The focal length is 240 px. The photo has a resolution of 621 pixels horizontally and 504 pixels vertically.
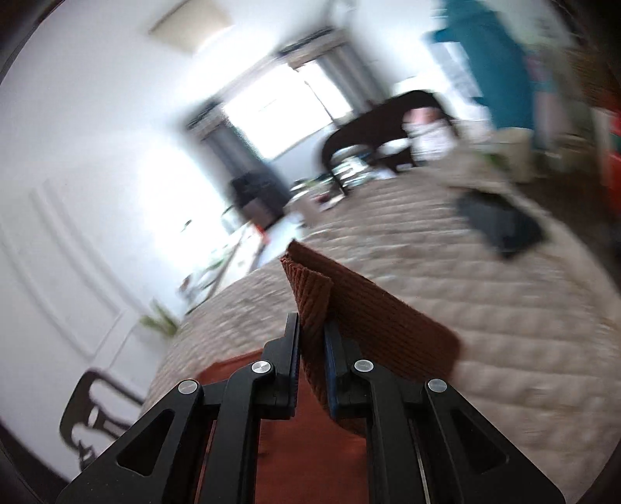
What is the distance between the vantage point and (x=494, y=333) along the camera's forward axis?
16.1 centimetres

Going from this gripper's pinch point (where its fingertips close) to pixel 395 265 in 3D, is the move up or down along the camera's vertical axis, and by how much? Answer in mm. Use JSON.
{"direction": "up", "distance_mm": 28}

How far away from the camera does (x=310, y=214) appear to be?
4.803 feet

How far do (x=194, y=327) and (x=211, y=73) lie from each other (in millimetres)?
4108

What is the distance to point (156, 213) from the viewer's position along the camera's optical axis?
2236mm

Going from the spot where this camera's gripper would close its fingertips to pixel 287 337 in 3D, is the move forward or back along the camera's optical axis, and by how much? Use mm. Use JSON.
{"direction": "back", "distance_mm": 30}

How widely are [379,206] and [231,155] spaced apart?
13.942 feet

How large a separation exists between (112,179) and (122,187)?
160 millimetres

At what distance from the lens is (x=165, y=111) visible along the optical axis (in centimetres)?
279.4

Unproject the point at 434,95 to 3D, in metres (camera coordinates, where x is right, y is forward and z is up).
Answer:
(0.336, 0.456, 0.438)

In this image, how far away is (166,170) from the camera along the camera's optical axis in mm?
2705

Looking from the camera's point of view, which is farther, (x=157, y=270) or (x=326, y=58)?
(x=326, y=58)

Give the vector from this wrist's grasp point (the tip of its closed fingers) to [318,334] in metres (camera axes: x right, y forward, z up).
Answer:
(0.003, -0.021, 0.001)

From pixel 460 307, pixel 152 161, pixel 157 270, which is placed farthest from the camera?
pixel 152 161

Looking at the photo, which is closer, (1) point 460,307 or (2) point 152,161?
(1) point 460,307

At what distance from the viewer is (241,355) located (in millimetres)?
366

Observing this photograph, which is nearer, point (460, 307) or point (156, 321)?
point (460, 307)

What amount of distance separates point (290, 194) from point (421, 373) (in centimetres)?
439.4

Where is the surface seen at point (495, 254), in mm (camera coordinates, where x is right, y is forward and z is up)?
(218, 216, 7)

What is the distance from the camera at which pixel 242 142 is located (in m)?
3.871

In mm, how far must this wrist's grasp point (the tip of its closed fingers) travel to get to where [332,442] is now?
135

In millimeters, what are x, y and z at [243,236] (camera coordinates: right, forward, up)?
(-818, 2956, 295)

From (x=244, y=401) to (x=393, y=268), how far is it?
296 mm

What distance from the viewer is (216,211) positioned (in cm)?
340.1

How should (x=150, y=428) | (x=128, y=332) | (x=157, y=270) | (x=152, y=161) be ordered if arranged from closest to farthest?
1. (x=150, y=428)
2. (x=128, y=332)
3. (x=157, y=270)
4. (x=152, y=161)

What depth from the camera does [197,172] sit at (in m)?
3.413

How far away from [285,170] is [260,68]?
2.059m
